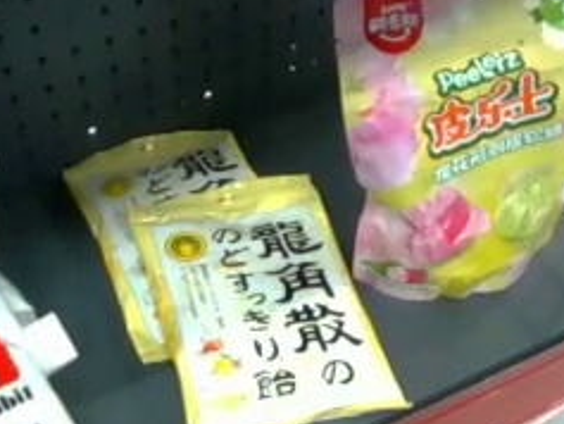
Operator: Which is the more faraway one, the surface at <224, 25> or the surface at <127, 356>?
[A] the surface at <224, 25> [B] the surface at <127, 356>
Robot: A
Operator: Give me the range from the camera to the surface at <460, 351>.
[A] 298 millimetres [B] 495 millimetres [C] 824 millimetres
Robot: B
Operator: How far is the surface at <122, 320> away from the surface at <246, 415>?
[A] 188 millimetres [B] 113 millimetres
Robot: B
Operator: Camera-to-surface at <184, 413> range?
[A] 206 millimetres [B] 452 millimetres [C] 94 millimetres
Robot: B
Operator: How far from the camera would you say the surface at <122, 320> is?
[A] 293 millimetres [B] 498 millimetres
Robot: B
